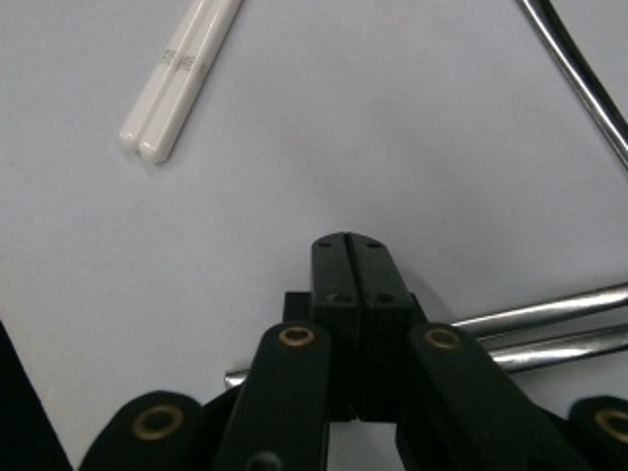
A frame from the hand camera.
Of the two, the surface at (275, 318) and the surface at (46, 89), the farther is the surface at (46, 89).
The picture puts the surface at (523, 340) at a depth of 10 centimetres.
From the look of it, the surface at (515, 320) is 10 centimetres from the camera.
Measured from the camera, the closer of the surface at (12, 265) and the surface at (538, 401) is the surface at (538, 401).
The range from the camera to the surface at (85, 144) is 13 centimetres.
